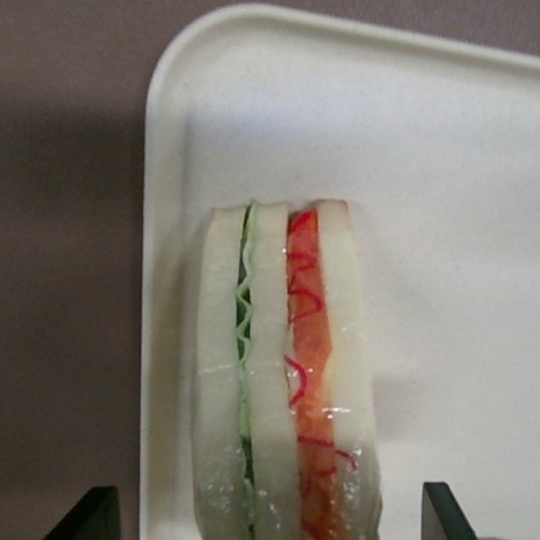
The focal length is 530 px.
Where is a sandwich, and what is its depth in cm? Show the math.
Location: (289, 423)
Edges: (191, 417), (372, 411)
Apparent size = sqrt((372 - 191)^2 + (417 - 411)^2) = 181 px
Real size: about 5.0 cm
Depth = focal length * real size / apparent size = 530 * 5.0 / 181 = 14.6 cm
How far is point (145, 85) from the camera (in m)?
0.165
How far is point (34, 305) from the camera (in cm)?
18.5
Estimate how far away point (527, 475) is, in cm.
23.6
